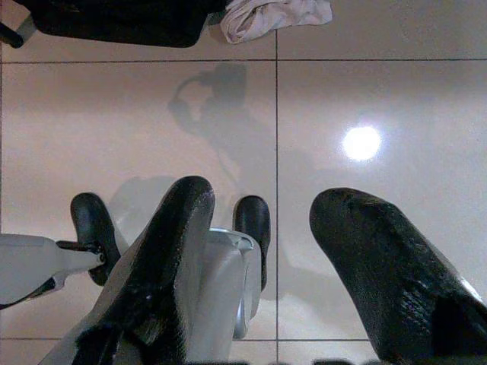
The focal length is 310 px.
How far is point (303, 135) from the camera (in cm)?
62.0
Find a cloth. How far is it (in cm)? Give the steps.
Position in the image: (277, 16)
Edge pixels: (221, 22), (329, 22)
Size in the image = 329 − 221 = 108 px
Real size ≈ 21.6 cm
Distance = focal length × real size ÷ size in the image = 310 × 21.6 ÷ 108 = 62.0 cm
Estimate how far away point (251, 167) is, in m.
0.625
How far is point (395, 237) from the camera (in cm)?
6.5
